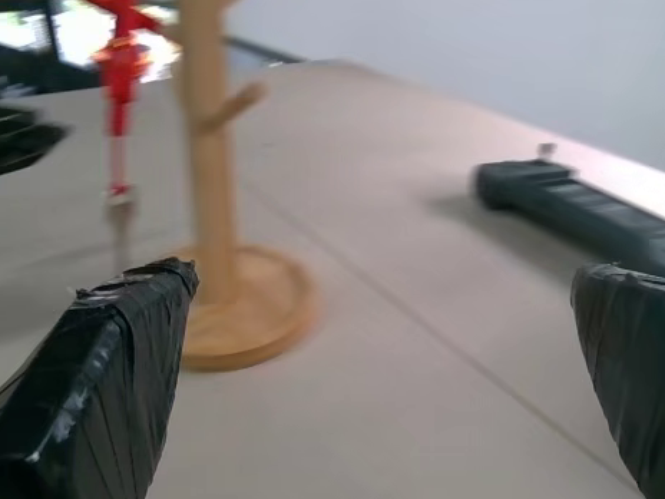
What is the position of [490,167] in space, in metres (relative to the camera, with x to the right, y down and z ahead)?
(0.135, -0.071, 0.486)

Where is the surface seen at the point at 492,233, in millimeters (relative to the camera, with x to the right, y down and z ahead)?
(131, -14, 465)

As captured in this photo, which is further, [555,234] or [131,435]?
[555,234]

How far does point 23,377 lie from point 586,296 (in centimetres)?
8.6

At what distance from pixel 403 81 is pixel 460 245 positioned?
50.2cm

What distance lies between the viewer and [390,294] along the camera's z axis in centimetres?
38.8

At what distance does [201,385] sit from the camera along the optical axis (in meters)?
0.309

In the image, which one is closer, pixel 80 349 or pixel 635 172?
pixel 80 349

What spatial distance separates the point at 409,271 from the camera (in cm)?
41.1

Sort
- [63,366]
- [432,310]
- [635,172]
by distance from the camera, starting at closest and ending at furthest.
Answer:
[63,366] → [432,310] → [635,172]

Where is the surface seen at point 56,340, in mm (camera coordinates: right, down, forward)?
(-33, 11, 66)

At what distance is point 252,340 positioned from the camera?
1.065 ft

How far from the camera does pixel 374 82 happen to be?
0.862m

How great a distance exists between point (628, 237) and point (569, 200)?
0.184ft

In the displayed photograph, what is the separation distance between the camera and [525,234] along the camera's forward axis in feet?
1.523

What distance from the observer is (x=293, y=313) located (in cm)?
34.8

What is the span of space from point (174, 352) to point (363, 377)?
0.236 meters

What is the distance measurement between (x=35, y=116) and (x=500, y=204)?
35.8 centimetres

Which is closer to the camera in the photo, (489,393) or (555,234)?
(489,393)

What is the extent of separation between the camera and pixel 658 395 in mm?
76

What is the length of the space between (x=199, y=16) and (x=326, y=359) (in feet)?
0.649

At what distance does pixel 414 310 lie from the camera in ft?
1.222

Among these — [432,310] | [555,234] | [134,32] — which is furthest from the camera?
[555,234]
